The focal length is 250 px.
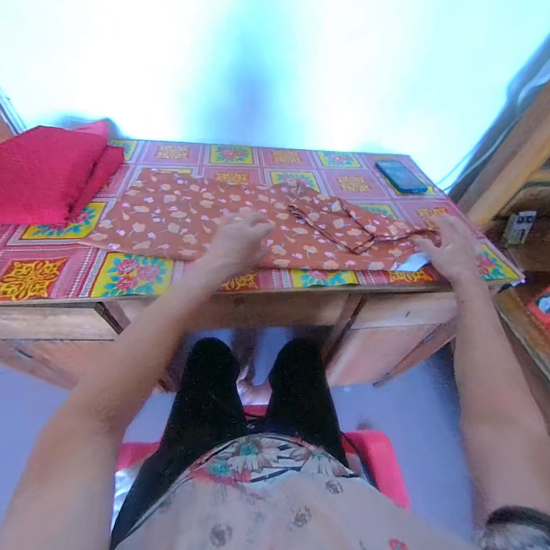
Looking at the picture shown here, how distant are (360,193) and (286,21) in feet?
3.642

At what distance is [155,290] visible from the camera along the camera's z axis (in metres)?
0.411

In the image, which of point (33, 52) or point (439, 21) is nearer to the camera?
point (439, 21)

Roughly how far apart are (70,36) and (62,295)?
1592 mm

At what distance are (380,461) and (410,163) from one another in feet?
2.734

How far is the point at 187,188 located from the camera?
1.968 feet

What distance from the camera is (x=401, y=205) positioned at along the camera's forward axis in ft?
2.092

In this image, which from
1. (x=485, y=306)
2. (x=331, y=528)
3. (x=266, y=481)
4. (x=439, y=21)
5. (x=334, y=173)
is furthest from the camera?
(x=439, y=21)

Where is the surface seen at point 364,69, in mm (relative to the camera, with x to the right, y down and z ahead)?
(429, -985, 1222)

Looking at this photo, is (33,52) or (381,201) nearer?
(381,201)

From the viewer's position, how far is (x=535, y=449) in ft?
0.896

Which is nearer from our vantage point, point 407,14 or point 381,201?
point 381,201

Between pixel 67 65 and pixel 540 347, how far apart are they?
87.46 inches

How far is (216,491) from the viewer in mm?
258

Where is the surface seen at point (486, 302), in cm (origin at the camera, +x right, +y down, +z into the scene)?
(32.1, 4.2, 38.8)

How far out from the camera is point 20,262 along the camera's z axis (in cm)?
43.1

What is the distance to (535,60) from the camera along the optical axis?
2.292 ft

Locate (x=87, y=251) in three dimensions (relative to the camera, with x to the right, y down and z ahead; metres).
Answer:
(-0.332, -0.042, 0.450)

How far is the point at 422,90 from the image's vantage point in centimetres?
114.5

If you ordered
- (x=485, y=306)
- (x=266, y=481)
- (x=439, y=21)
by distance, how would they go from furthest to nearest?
(x=439, y=21) → (x=485, y=306) → (x=266, y=481)

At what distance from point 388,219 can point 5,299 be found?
700mm

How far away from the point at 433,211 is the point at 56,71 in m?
1.768

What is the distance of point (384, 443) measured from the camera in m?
0.466
